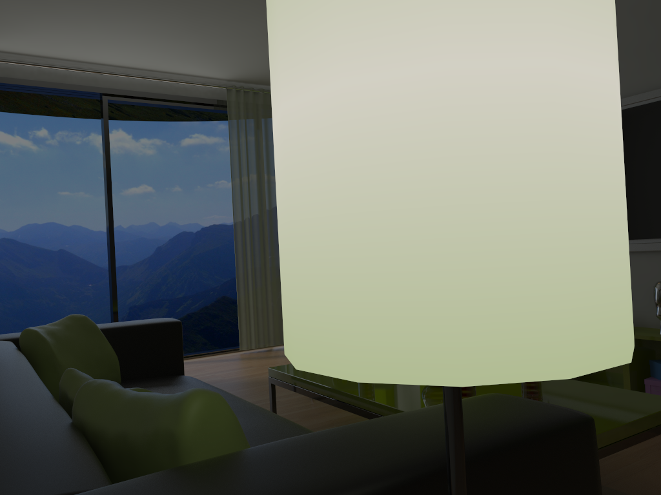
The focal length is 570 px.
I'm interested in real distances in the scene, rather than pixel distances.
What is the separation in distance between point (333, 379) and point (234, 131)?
11.5 ft

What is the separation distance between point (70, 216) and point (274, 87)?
36.6 feet

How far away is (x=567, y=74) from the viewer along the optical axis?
36cm

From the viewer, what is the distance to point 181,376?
9.34 ft

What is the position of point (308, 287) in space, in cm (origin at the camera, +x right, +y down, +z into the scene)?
(-2, 3, 41)

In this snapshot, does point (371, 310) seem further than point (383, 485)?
No

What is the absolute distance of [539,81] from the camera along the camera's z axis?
36 cm

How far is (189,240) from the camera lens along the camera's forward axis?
447 inches

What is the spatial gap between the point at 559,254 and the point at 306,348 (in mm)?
185

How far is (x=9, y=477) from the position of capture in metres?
0.85

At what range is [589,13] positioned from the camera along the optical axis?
1.25 feet

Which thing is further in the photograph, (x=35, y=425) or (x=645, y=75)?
(x=645, y=75)

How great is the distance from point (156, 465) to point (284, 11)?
2.53ft

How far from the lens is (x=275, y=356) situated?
206 inches

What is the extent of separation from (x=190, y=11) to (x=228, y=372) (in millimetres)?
2736

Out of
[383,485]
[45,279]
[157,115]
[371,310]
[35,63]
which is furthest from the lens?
[157,115]

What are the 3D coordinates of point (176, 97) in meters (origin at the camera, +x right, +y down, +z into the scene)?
(-1.44, -1.41, 5.37)

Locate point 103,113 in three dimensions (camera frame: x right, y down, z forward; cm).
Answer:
(-200, -119, 505)

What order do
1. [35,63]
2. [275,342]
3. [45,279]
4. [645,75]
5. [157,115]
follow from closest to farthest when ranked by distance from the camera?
[645,75]
[35,63]
[275,342]
[45,279]
[157,115]

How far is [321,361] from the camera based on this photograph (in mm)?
405

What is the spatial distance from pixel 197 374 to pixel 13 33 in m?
2.89

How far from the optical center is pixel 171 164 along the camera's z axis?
37.1 feet

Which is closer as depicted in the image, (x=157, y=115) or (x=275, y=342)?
(x=275, y=342)
